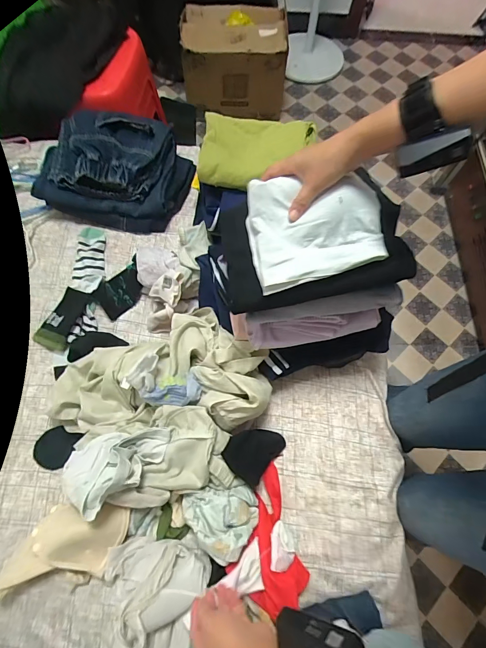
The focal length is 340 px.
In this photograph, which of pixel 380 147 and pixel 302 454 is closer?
pixel 380 147

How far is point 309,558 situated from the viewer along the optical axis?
1.891ft

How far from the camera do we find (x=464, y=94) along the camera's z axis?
1.128 ft

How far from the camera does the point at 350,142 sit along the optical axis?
0.406 meters

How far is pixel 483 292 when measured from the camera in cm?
126.4

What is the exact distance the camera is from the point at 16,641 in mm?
515

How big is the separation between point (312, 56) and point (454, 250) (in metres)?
1.351

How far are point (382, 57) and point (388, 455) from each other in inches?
85.03

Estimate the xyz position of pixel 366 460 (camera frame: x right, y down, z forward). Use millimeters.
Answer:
(232, 256, 647)

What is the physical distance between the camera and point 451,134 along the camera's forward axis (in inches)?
13.81

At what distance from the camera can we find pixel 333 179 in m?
0.441

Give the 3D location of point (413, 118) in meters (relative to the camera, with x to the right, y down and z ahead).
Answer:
(0.183, -0.221, 0.369)

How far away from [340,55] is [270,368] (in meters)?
2.162

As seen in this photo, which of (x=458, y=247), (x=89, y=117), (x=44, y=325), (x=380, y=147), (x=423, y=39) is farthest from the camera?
(x=423, y=39)

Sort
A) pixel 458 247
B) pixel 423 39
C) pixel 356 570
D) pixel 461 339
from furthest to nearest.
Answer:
pixel 423 39 > pixel 458 247 > pixel 461 339 > pixel 356 570

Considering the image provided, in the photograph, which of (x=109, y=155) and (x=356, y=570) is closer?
(x=356, y=570)

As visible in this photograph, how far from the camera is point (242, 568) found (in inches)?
20.64

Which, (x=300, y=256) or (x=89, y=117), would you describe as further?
(x=89, y=117)

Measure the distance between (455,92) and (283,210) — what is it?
0.213 meters

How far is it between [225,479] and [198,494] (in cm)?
5.0

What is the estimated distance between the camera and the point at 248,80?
1.505 meters

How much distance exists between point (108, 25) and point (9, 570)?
4.489 feet

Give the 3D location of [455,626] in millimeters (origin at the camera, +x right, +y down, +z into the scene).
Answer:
(559, 795, 906)
